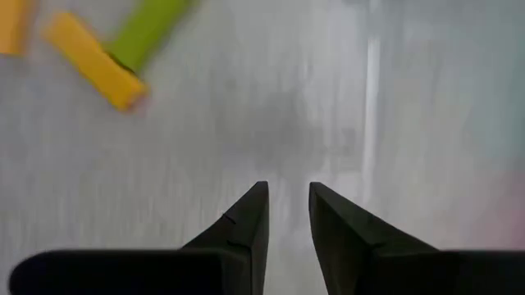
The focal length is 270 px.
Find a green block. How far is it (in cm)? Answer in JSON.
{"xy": [150, 23], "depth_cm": 17.5}
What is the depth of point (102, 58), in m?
0.18
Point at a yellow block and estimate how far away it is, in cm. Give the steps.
Position in the image: (66, 33)
Edge pixels: (52, 20), (135, 101)
Span in pixels = sqrt((135 - 52)**2 + (101 - 20)**2) = 116 px
Real span ~ 7.8 cm
Depth = focal length * real span / span in pixels = 270 * 7.8 / 116 = 18.2 cm
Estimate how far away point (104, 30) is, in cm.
19.4
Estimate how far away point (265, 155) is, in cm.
19.7
